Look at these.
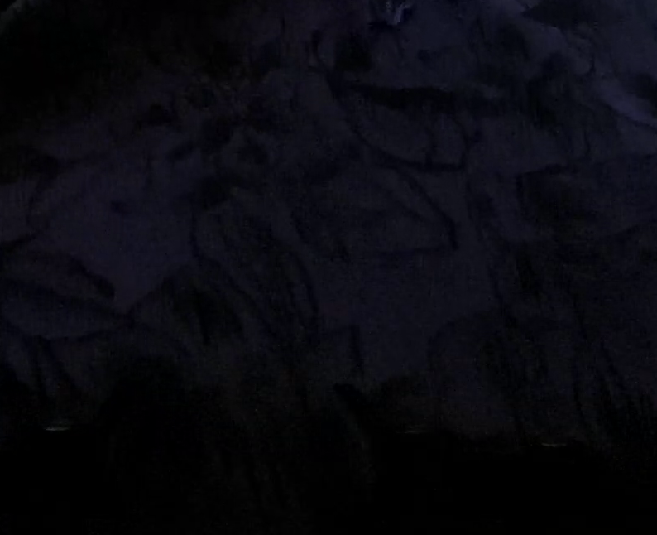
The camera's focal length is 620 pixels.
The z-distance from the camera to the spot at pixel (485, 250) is 21 centimeters.
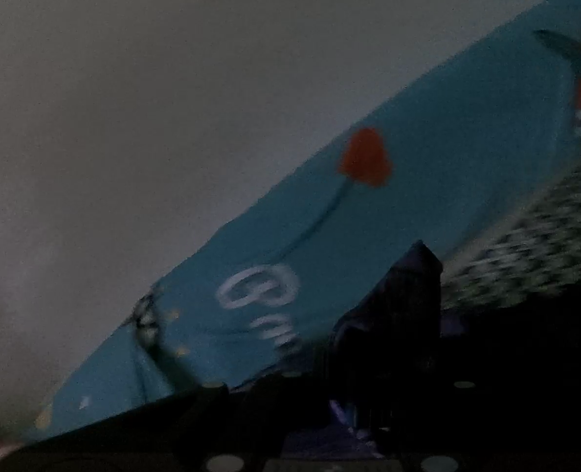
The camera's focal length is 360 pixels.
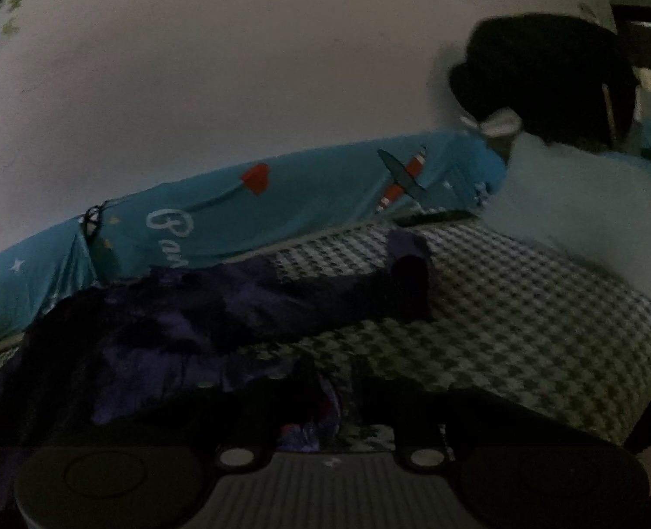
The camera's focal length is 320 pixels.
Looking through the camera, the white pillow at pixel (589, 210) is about 37 centimeters away.
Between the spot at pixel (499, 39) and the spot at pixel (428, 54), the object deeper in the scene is the spot at pixel (428, 54).
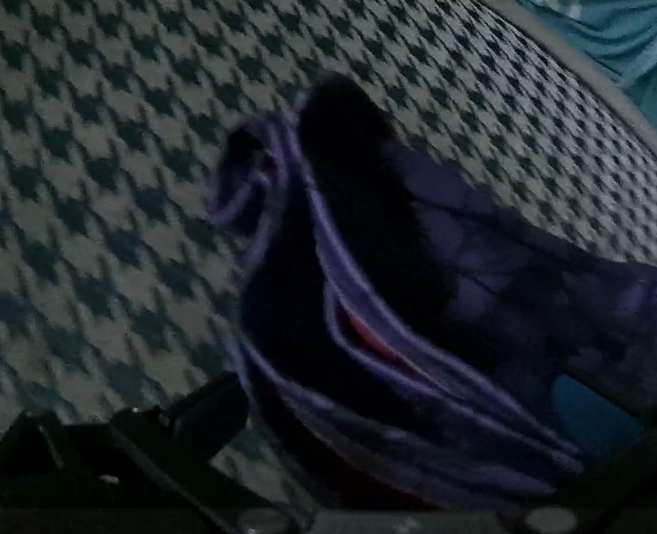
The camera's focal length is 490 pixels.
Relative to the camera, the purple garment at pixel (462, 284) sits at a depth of 20 centimeters.
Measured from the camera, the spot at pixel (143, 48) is 20 centimeters away.
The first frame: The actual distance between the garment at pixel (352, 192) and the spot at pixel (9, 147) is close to 14 centimeters.
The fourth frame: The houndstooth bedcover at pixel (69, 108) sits 18 centimeters from the camera.
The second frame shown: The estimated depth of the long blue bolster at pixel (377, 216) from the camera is 35 centimeters.
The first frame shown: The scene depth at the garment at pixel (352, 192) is 23 centimeters.
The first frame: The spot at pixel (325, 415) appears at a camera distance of 16 centimeters.
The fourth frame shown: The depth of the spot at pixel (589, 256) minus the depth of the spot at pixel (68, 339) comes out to 10 centimeters.
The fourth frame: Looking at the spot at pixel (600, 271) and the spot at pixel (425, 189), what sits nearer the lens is the spot at pixel (425, 189).
